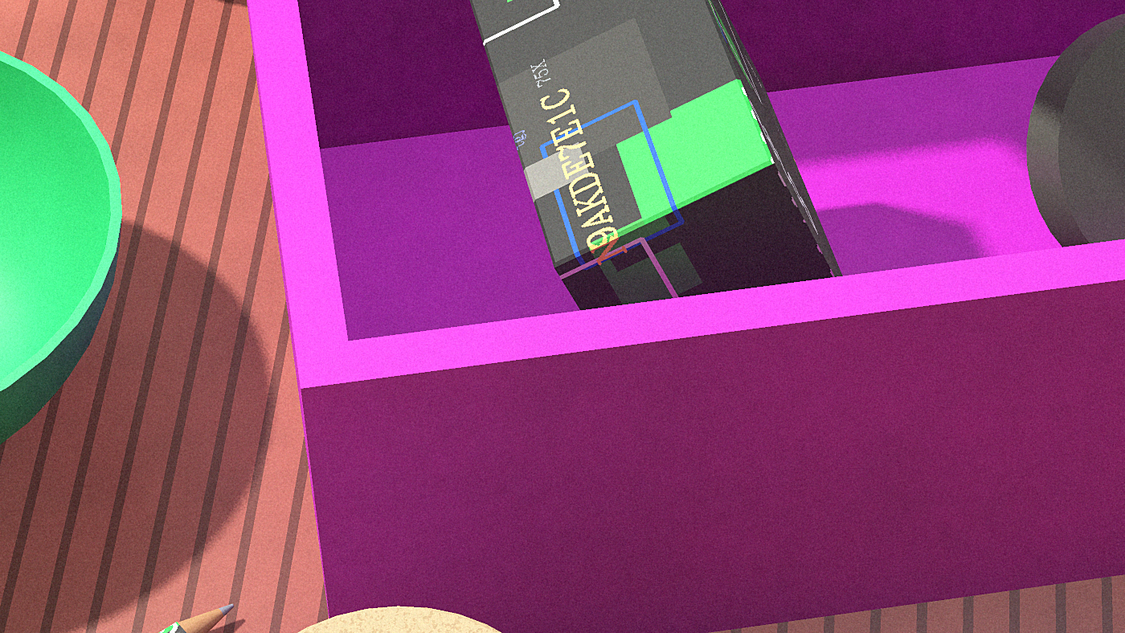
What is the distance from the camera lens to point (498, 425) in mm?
806

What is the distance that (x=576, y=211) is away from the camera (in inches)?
32.81

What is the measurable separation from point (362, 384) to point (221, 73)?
25.7 cm

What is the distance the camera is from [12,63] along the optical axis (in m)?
0.940

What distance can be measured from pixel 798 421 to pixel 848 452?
20 millimetres

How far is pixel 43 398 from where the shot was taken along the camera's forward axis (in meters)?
0.888

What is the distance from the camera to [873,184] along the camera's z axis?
98.2 centimetres

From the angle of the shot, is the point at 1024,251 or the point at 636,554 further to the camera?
the point at 1024,251

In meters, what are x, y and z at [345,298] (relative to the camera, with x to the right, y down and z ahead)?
(-0.061, -0.005, 0.958)

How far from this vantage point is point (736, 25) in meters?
0.984

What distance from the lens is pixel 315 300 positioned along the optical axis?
2.632ft

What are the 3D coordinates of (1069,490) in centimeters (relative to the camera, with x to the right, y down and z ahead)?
(12.9, 4.4, 86.1)

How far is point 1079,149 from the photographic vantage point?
0.849m

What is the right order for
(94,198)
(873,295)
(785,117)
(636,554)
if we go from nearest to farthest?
(873,295) → (636,554) → (94,198) → (785,117)

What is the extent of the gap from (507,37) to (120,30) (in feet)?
0.619

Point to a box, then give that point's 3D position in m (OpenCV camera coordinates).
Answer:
(650, 149), at (0.022, -0.041, 0.837)

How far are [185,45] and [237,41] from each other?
0.62 inches

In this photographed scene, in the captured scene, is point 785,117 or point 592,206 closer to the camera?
point 592,206
